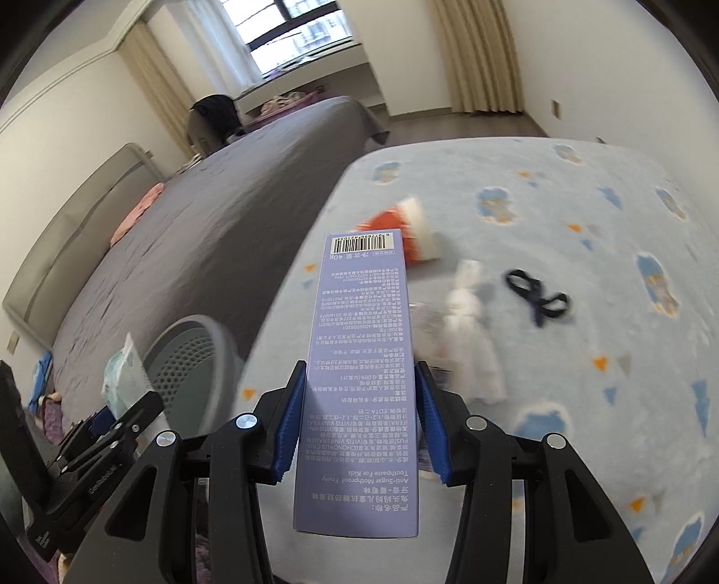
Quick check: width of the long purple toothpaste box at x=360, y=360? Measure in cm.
~4.2 cm
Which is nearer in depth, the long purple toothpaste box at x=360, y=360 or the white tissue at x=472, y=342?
The long purple toothpaste box
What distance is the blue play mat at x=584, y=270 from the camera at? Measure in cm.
~21.5 cm
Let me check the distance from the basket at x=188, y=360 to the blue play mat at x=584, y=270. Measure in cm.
~59.2 cm
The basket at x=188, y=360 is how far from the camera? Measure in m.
~0.418 m
